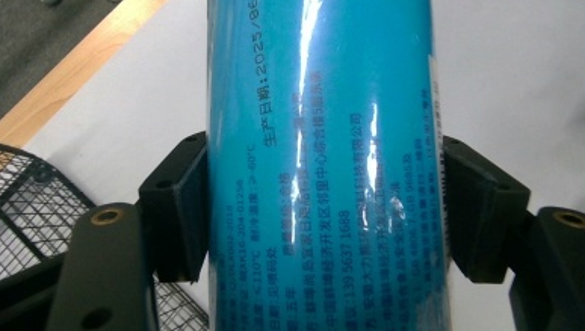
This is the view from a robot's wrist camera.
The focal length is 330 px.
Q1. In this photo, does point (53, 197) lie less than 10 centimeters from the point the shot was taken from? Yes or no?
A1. No

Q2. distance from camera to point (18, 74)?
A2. That's 97.6 centimeters.

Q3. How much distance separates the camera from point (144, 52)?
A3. Maybe 33.1 centimeters.

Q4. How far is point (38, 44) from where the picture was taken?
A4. The camera is 99.2 centimeters from point (38, 44).

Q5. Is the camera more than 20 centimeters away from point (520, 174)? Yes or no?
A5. Yes

